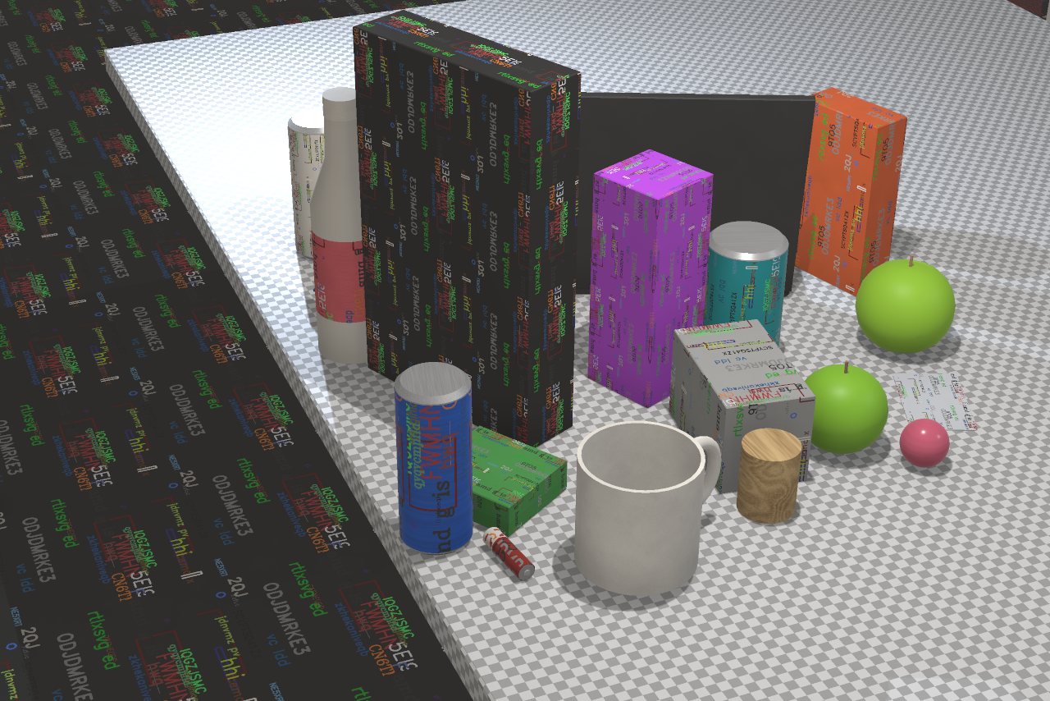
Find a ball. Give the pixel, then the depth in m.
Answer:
(924, 442), 1.326 m

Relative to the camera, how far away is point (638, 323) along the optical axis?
1.388m

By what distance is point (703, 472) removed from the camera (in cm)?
119.6

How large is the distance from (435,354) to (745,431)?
10.31 inches

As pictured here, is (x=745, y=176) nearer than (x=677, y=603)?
No

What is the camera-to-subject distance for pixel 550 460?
1306 millimetres

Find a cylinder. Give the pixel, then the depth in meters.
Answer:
(769, 475), 1.264 meters

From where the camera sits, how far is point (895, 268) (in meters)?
1.471

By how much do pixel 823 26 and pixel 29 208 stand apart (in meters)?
1.791

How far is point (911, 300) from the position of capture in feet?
4.756

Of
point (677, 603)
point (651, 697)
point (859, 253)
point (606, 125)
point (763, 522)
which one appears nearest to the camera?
point (651, 697)

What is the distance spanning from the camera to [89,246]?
3.241m

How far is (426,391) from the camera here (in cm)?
118.6

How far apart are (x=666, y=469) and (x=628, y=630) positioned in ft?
0.431

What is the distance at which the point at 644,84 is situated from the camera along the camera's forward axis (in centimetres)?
201.7

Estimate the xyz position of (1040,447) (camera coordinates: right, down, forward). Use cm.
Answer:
(40.5, 7.6, 137.4)

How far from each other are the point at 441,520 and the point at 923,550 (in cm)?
34.7

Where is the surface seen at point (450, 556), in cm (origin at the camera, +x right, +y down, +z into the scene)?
(-5.3, 14.7, 124.8)

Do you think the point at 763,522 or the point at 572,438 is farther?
the point at 572,438
